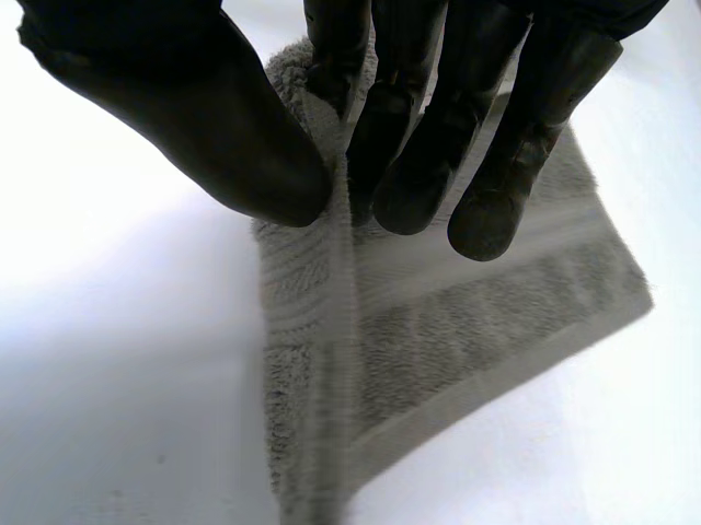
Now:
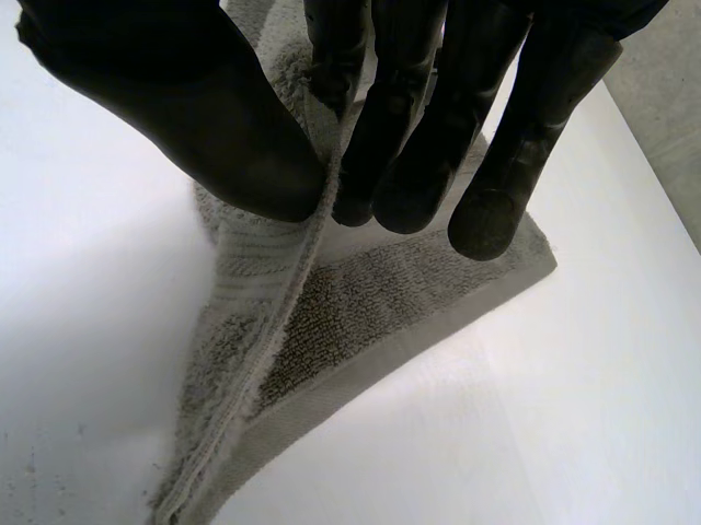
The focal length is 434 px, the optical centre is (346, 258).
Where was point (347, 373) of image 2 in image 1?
[416, 421]
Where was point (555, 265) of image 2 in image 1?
[652, 305]
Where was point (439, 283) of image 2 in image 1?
[519, 325]
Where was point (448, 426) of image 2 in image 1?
[516, 482]
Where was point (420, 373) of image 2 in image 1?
[490, 423]
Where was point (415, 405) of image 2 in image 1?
[483, 457]
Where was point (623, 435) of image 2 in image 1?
out of view
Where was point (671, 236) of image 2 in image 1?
out of view
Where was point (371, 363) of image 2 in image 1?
[441, 411]
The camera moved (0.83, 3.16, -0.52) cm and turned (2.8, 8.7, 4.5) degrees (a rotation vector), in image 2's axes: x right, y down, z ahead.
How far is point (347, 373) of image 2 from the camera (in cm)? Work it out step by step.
Same point in image 1: (416, 421)
Lens distortion: small
Corrected for the turn = (416, 421) rotated by (-2.8, -8.7, -4.5) degrees = (364, 440)
Disparity in y = 440 - 373 = 67 px
Pixels from centre = 440 - 258 = 182 px
Depth = (focal length · move down - pixels from centre · move ahead) / disparity = (434 · 3.16 - 182 · (-0.52)) / 67 = (1371.44 - (-94.64)) / 67 = 1466.08 / 67 = 21.9 cm
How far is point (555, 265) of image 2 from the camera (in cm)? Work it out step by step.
Same point in image 1: (652, 305)
Lens distortion: small
Corrected for the turn = (652, 305) rotated by (-2.8, -8.7, -4.5) degrees = (567, 302)
Disparity in y = 302 - 265 = 37 px
Pixels from centre = 302 - 258 = 44 px
Depth = (focal length · move down - pixels from centre · move ahead) / disparity = (434 · 3.16 - 44 · (-0.52)) / 37 = (1371.44 - (-22.88)) / 37 = 1394.32 / 37 = 37.7 cm
